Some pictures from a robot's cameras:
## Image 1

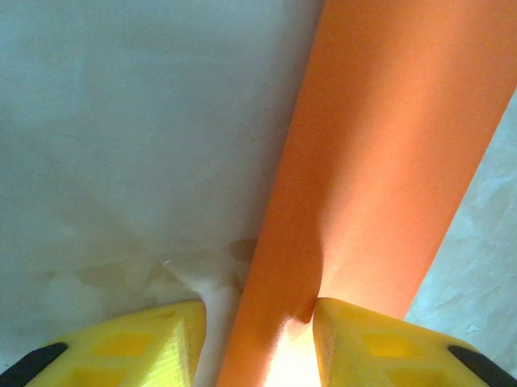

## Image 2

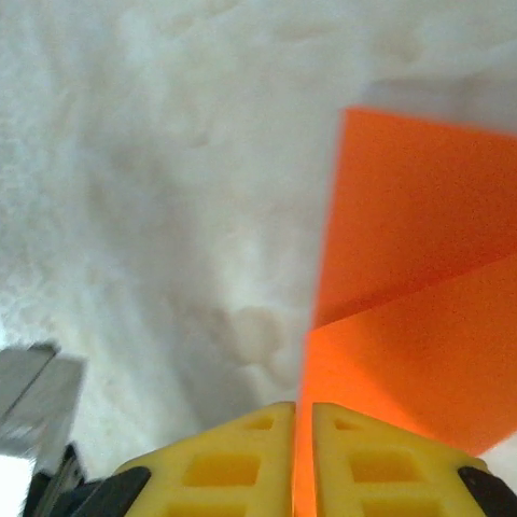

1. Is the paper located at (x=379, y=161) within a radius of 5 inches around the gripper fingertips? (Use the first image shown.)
yes
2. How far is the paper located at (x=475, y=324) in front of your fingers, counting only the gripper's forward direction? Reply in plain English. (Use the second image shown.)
About 0.3 inches along the axis.
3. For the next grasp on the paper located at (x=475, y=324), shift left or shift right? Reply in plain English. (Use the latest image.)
Easy: right.
